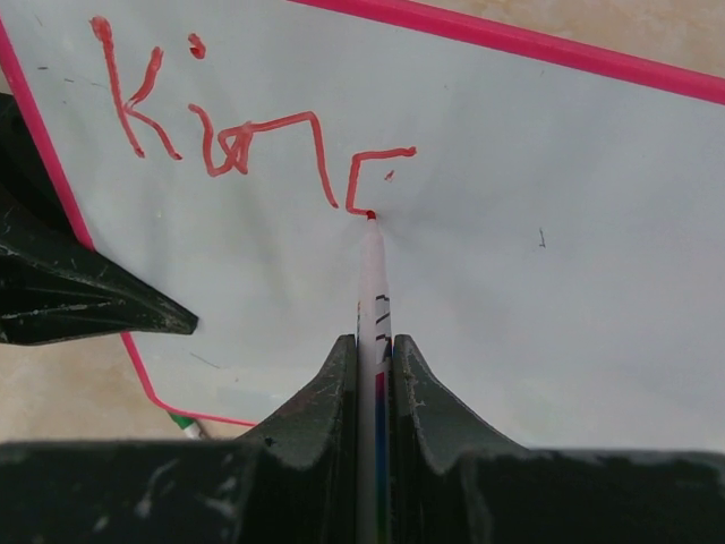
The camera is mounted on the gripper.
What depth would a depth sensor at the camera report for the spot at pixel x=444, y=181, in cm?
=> 17
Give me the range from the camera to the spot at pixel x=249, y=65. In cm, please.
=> 14
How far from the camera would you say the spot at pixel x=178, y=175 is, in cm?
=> 18
